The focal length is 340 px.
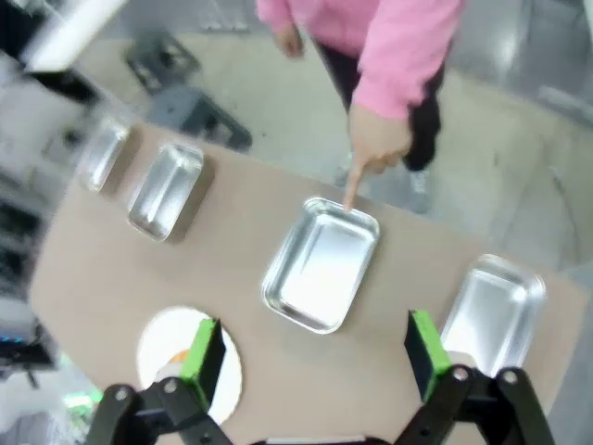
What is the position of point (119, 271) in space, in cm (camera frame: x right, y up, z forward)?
(-38.2, -9.0, 65.1)

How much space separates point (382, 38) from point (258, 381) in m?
0.537

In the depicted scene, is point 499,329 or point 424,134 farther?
point 424,134

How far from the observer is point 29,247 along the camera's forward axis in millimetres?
1769

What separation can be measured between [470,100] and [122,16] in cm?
354.1

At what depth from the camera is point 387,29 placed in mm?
357

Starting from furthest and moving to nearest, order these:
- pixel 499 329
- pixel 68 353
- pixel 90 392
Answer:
pixel 90 392, pixel 68 353, pixel 499 329

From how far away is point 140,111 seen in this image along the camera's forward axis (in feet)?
7.025

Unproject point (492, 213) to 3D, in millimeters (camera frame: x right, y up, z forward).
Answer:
(858, 69, 1300)

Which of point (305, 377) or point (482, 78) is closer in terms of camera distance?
point (305, 377)

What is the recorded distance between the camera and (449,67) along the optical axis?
1.527m

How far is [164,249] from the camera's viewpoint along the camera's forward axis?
24.81 inches

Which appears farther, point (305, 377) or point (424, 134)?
point (424, 134)

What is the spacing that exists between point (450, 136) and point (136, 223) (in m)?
1.400

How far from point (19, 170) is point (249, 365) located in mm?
3355

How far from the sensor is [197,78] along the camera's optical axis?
2.056 metres

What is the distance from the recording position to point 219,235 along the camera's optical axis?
603 millimetres

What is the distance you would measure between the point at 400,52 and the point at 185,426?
42.4 centimetres

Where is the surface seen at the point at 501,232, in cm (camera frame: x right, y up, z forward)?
(88.8, -1.2, 126.9)

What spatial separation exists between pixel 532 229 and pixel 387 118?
4.031ft

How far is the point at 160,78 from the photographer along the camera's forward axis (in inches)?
71.95

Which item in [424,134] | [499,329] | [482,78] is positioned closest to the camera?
[499,329]

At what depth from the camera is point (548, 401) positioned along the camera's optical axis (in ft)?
1.197
